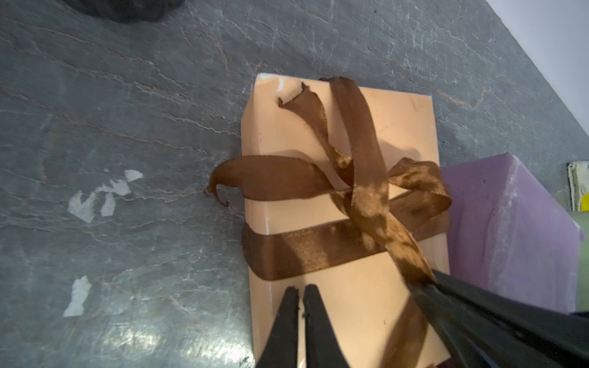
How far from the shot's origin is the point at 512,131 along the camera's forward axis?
321mm

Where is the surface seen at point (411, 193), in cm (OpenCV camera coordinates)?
(6.6, 0.7, 11.8)

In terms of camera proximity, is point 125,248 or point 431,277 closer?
point 431,277

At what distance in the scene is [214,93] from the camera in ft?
0.496

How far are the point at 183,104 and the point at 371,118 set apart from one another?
0.406 ft

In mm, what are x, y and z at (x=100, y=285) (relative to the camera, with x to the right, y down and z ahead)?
(-114, 57, 120)

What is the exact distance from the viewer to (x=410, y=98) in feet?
0.444

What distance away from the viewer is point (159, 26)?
0.460 feet

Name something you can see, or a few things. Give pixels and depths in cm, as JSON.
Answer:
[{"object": "brown ribbon bow", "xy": [366, 191], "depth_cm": 9.6}]

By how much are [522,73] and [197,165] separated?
0.519 meters

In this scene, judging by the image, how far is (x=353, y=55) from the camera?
0.205 metres

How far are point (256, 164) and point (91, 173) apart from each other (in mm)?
107

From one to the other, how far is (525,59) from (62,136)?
1.976 ft

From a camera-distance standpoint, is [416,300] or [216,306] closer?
[416,300]

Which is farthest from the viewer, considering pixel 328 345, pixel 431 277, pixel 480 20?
pixel 480 20

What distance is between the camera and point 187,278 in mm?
137

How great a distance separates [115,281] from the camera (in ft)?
0.402

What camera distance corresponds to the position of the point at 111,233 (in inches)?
4.85
